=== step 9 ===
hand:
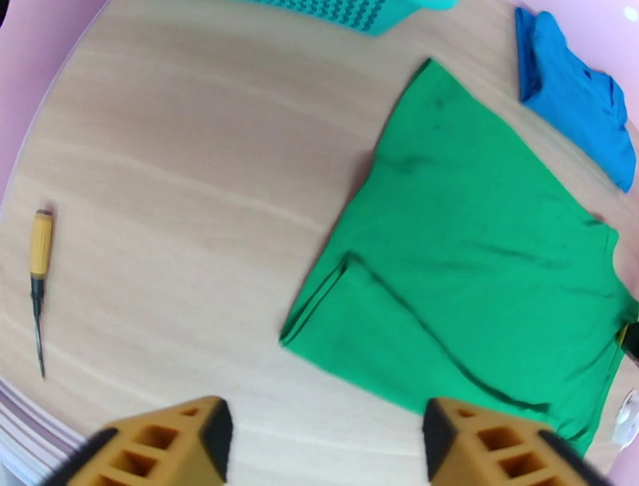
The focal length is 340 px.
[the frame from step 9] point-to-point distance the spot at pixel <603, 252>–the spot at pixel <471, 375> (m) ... 0.27
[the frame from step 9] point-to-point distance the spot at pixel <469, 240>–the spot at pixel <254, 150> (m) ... 0.21
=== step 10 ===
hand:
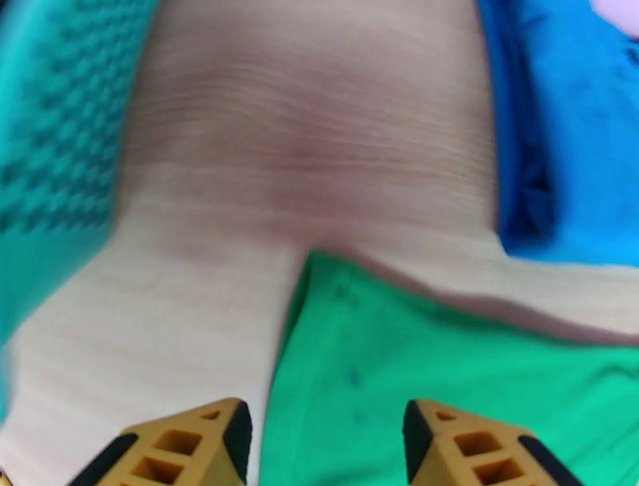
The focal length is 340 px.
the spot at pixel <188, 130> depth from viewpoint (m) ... 0.13
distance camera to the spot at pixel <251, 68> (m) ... 0.13
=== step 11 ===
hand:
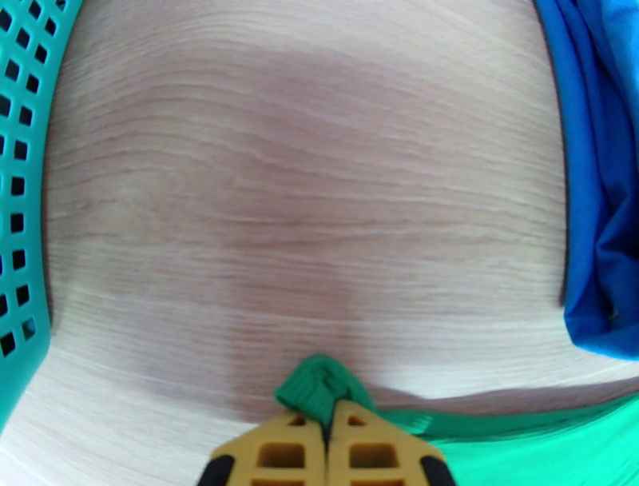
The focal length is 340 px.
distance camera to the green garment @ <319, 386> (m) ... 0.09
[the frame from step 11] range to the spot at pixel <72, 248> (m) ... 0.08
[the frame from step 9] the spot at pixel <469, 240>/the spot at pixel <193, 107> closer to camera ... spot at pixel <193, 107>
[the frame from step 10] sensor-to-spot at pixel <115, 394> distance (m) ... 0.14
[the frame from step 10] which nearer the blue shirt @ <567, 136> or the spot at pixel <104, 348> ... blue shirt @ <567, 136>
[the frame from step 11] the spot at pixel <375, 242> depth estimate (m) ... 0.09
